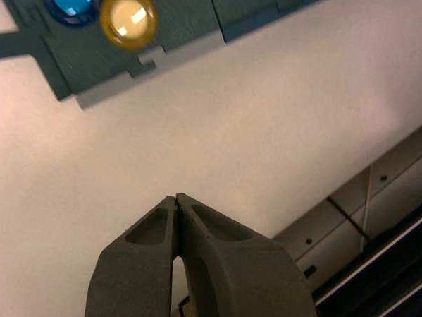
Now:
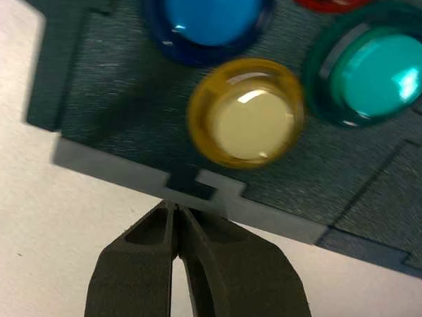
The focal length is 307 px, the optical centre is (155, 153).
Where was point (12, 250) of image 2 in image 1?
out of view
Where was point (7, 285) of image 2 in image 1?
out of view
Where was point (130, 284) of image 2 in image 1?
on the gripper
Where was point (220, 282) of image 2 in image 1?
on the gripper
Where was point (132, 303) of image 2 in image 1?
on the gripper
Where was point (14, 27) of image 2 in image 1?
out of view
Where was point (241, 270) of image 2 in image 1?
on the gripper
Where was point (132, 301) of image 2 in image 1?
on the gripper
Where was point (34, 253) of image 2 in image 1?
out of view
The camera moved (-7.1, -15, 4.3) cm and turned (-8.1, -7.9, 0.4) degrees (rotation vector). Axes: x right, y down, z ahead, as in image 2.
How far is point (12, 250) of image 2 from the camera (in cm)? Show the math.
Match in image 1: out of view, so can't triangulate
Depth by eye: about 23.7 cm
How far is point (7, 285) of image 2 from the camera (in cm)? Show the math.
Match in image 1: out of view, so can't triangulate
Depth by eye: about 25.6 cm
